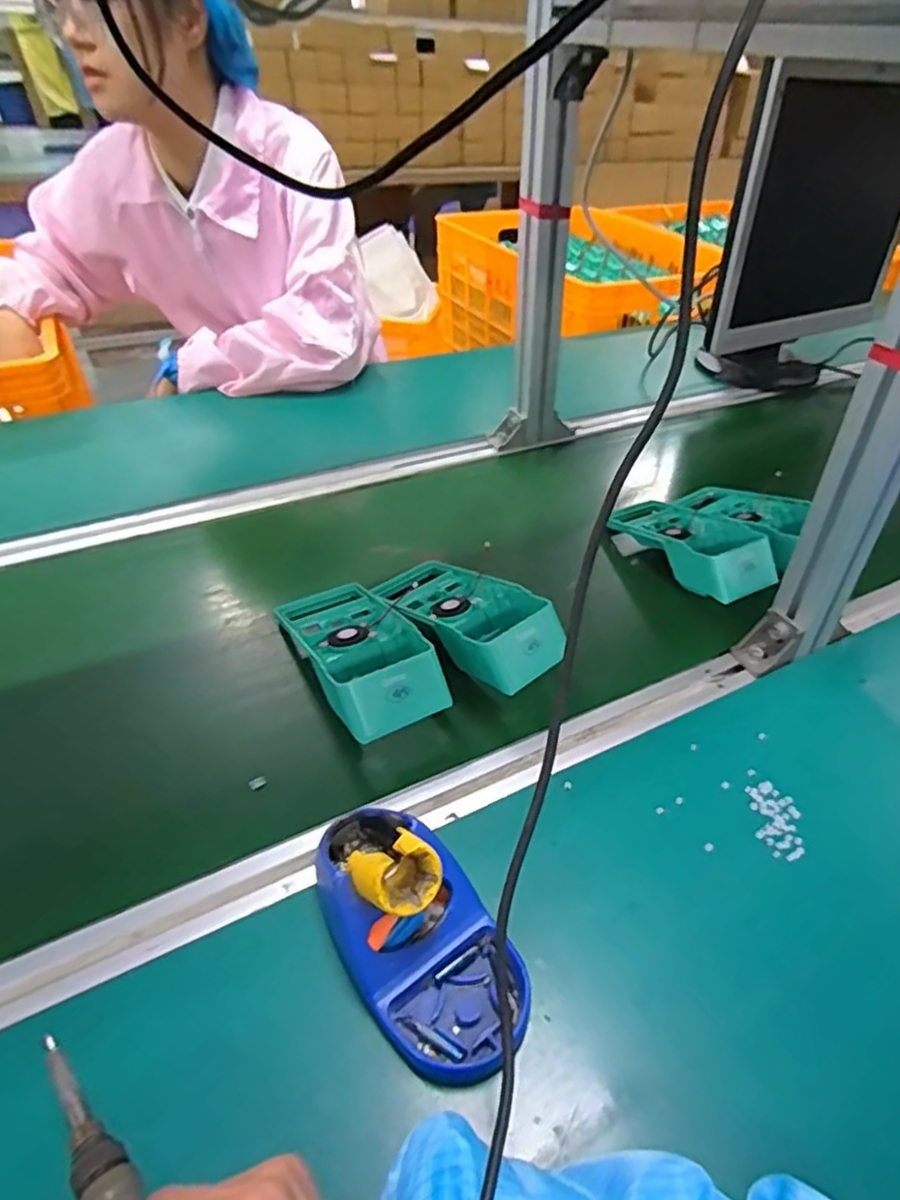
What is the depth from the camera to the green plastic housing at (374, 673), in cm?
54.2
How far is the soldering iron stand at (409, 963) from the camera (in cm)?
36.2
